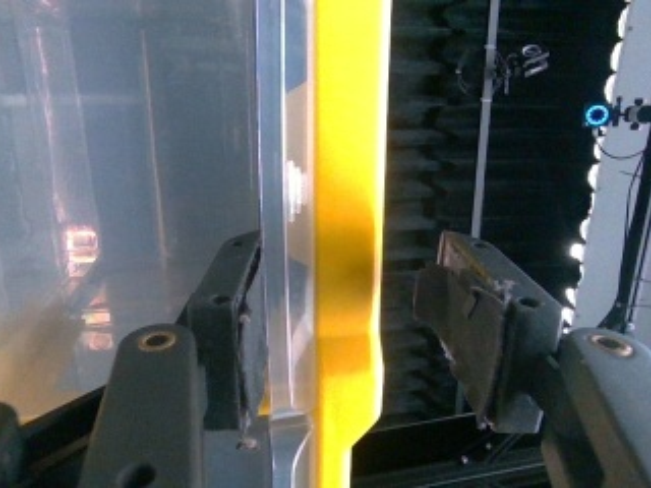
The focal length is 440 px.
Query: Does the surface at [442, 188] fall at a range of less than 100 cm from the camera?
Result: no
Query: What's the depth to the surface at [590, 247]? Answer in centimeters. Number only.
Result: 245.4
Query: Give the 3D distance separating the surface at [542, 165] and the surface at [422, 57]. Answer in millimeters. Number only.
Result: 812
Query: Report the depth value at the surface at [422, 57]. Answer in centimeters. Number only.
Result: 201.9
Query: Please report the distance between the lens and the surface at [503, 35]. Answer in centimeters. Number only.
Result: 201.9
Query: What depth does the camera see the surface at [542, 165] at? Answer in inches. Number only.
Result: 87.8
